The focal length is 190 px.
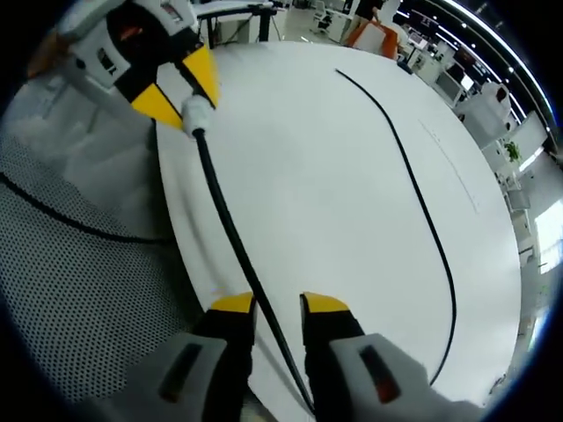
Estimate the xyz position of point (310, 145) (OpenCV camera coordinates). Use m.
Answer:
(0.039, -0.092, 0.239)

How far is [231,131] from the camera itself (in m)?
0.230

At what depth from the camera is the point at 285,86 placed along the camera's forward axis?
0.289 metres

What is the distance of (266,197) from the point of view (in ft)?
0.661

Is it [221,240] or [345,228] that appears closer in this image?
[221,240]

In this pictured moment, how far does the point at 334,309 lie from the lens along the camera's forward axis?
0.082 m

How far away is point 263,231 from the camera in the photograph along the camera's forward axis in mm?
187

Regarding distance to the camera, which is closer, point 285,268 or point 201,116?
point 201,116

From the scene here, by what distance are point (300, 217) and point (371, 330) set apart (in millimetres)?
154

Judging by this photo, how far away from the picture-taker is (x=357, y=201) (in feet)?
0.712

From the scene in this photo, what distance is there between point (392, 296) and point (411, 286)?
3.6cm

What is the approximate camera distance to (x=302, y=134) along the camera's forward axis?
0.245 meters

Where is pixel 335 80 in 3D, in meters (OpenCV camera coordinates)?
(0.122, -0.304, 0.333)

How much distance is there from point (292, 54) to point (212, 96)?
434mm

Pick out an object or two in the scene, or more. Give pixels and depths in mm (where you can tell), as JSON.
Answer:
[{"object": "gland", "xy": [194, 113], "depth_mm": 98}, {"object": "cable", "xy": [224, 219]}]

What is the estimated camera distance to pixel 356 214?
0.690 feet

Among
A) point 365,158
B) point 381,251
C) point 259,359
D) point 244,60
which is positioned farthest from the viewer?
point 244,60

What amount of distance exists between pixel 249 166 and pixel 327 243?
125mm
